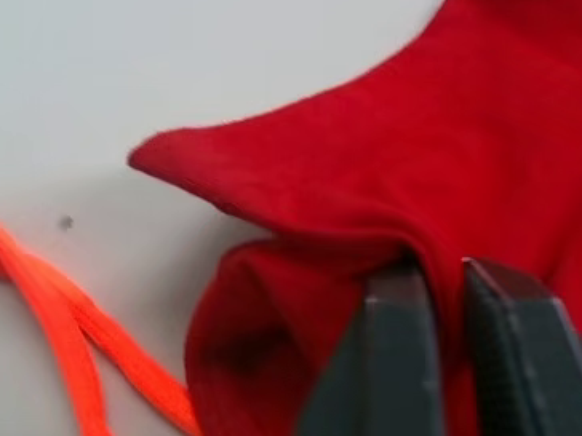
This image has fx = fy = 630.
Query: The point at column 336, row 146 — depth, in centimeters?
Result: Close to 13.0 cm.
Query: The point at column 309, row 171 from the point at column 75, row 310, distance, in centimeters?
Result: Approximately 5.4 cm.
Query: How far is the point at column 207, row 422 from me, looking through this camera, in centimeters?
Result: I'd say 10.9 cm.
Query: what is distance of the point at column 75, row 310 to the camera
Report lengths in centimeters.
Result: The camera is 12.9 cm from the point at column 75, row 310.
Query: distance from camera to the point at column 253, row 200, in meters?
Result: The camera is 0.105 m from the point at column 253, row 200.
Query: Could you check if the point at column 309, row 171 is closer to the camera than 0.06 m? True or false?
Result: false
